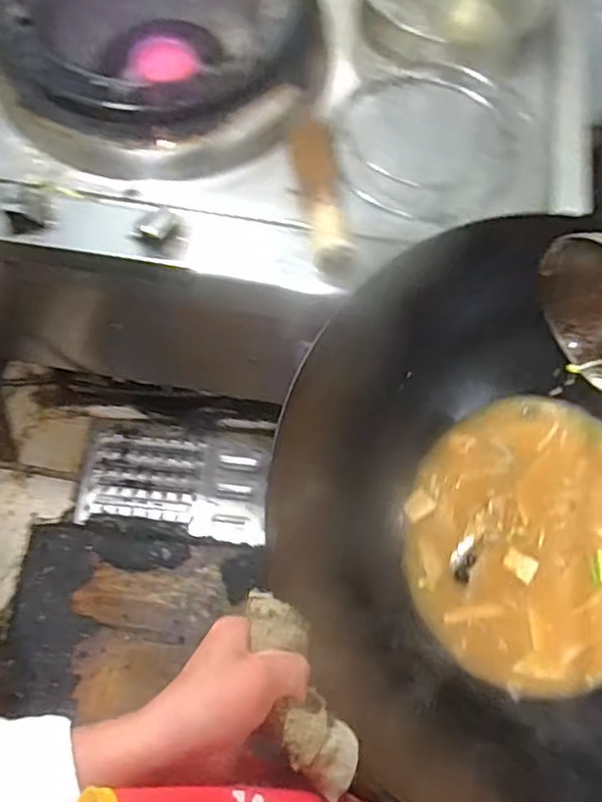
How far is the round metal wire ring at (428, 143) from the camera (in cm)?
97.5
